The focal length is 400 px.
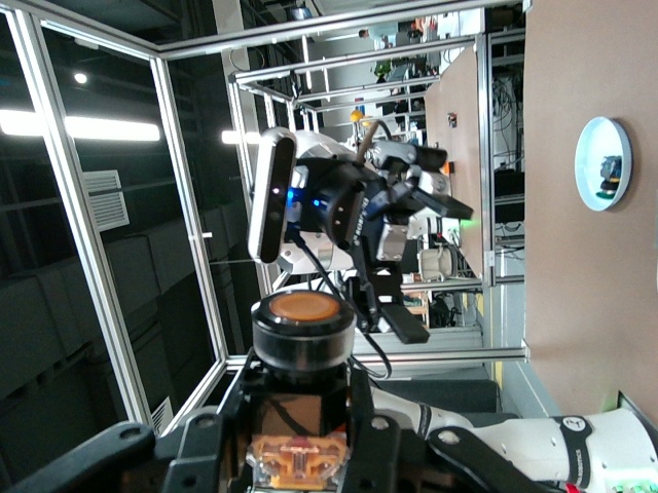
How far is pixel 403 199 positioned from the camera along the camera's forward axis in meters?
0.336

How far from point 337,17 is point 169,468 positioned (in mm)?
1372

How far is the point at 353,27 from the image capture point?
1.250m

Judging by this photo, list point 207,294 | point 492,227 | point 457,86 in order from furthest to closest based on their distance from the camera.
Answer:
point 457,86, point 492,227, point 207,294

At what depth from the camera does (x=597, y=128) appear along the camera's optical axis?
0.784 metres

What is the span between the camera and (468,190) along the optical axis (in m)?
2.273

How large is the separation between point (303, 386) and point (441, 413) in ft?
2.572

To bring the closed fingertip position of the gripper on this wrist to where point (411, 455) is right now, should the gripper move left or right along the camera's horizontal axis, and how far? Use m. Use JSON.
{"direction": "right", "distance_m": 0.033}

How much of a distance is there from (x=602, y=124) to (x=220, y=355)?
4.842 feet

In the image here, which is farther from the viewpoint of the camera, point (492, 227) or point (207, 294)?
point (492, 227)

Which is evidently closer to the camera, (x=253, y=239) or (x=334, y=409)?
(x=334, y=409)

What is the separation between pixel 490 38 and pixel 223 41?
1.191 meters

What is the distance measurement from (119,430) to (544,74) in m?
1.248

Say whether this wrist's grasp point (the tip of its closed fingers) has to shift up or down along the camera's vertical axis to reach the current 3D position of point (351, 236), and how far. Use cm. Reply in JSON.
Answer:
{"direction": "up", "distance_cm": 6.9}

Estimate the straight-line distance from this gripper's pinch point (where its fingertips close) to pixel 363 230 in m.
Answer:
0.216

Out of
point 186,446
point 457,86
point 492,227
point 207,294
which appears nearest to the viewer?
point 186,446

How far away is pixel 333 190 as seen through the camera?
0.313 m

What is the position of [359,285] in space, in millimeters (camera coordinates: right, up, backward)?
(26, -34, -372)

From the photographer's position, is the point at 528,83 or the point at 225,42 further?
the point at 225,42

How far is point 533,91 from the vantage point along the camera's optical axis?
114.1cm

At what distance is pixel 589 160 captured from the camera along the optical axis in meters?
0.821

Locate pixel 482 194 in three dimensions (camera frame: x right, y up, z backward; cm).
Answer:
(74.5, 26.4, -195.6)

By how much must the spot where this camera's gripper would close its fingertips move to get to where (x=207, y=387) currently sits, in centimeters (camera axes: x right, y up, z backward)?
(-44.2, -45.0, -128.0)

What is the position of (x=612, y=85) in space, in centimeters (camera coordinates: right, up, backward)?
(53.2, 30.8, -74.7)

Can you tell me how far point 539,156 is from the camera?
1.137m

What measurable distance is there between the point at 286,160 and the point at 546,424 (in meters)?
0.773

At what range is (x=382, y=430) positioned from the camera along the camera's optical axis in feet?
0.371
